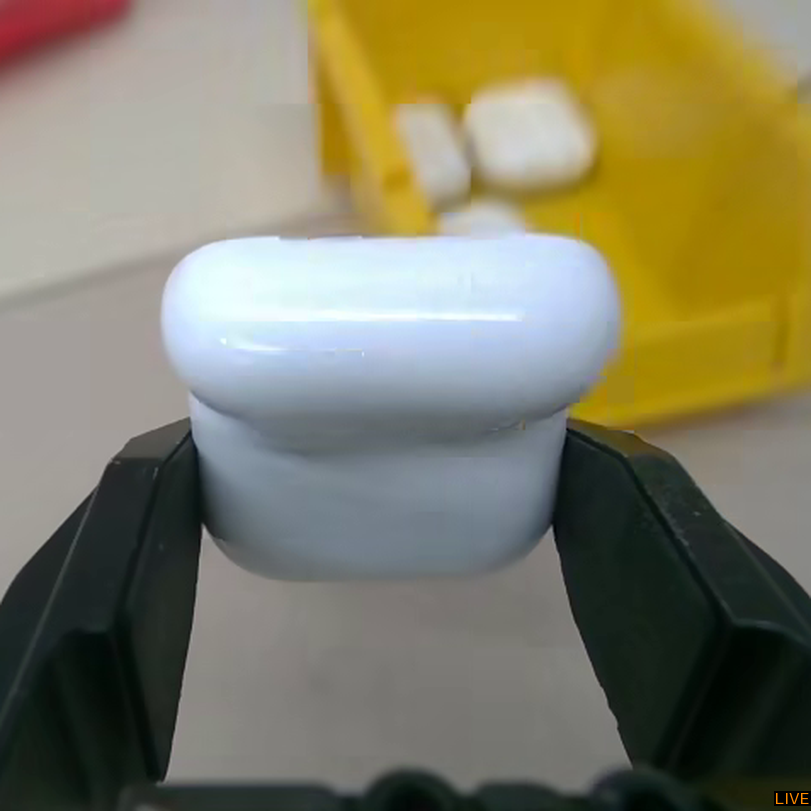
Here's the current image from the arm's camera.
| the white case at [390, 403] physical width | 45 millimeters |
